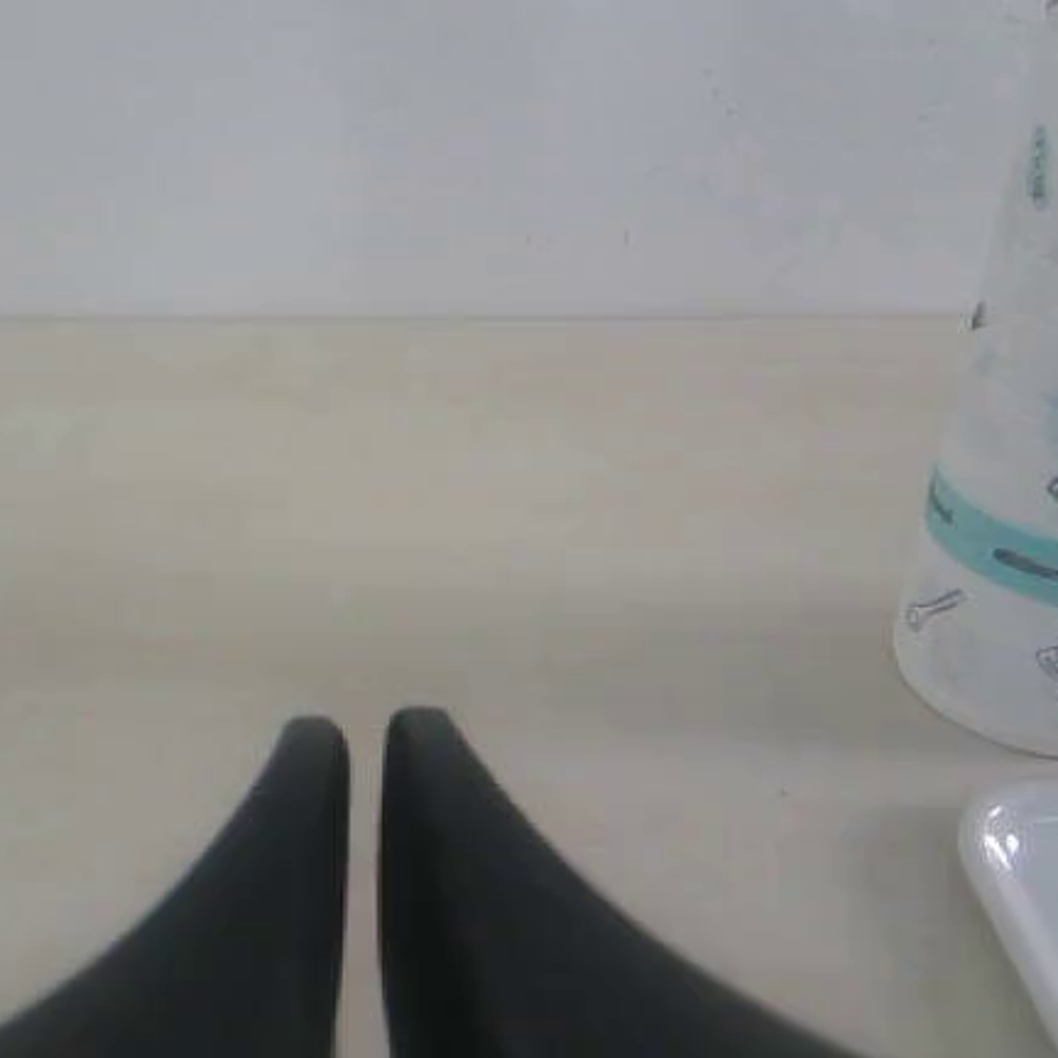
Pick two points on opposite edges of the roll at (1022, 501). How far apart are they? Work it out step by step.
Real size ≈ 18.6 cm
Endpoints: (1022, 131), (1022, 750)
Size in pixels = 750 − 131 = 619 px
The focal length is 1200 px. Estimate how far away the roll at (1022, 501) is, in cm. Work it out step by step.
Depth = focal length × real size / size in pixels = 1200 × 18.6 / 619 = 36.1 cm
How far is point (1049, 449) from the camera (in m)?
0.334
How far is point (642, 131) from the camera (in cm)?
61.8
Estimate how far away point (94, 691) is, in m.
0.414
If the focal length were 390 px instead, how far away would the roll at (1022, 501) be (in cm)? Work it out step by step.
Depth = focal length × real size / size in pixels = 390 × 18.6 / 619 = 11.7 cm
